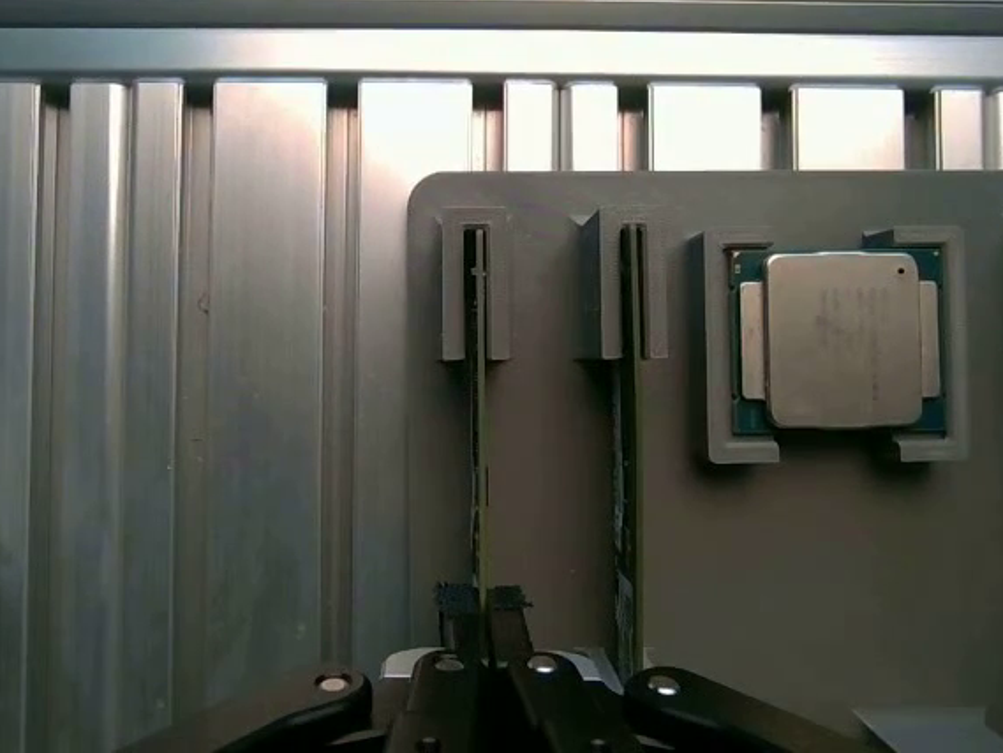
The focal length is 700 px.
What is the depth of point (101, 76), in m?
0.19
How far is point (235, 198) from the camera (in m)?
0.19
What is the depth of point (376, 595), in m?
0.18
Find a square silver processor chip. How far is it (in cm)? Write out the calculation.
Position in the image: (841, 339)
Endpoints: (842, 253), (842, 427)
Apparent size = 427 - 253 = 174 px
Real size: about 4.2 cm
Depth = focal length * real size / apparent size = 700 * 4.2 / 174 = 16.9 cm
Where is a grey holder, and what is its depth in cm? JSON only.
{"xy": [554, 505], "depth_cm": 17.7}
